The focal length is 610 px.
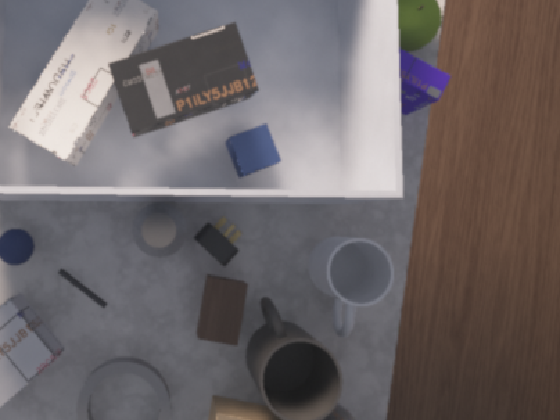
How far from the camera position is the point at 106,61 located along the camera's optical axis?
0.602 m

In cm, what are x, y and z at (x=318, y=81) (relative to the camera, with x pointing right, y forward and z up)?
(4.3, 71.1, 15.0)

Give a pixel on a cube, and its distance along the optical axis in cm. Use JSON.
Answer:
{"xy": [252, 150], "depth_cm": 65.1}

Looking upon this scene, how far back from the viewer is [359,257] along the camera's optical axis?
2.342 feet

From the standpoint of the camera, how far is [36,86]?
58.8 cm

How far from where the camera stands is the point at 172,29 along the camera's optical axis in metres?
0.682

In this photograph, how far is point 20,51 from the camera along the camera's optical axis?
65.0 centimetres

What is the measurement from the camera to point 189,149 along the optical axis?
683 millimetres

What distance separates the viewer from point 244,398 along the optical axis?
2.268ft

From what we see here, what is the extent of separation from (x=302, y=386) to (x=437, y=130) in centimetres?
90.5

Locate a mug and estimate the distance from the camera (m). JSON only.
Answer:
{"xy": [293, 369], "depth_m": 0.697}

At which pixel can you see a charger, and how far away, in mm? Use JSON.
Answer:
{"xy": [218, 241], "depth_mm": 650}

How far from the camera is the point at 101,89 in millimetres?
601

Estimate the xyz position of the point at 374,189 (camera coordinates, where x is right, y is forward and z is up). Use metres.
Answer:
(0.088, 0.601, 0.022)
